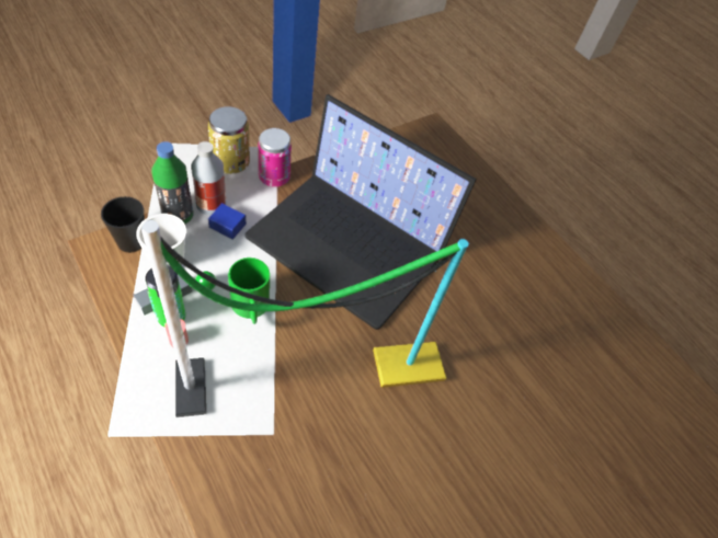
Checking: how far is the mug at (x=249, y=278) from my camera right now?
(A) 109.2 cm (B) 67.5 cm
(A)
Checking: how far is the bottle at (x=172, y=184) from my camera right now?
(A) 183.1 cm (B) 37.8 cm (C) 64.0 cm (D) 108.2 cm
(D)
Checking: how far is the block at (x=227, y=221) from my camera right now?
(A) 116.1 cm (B) 53.0 cm
(A)
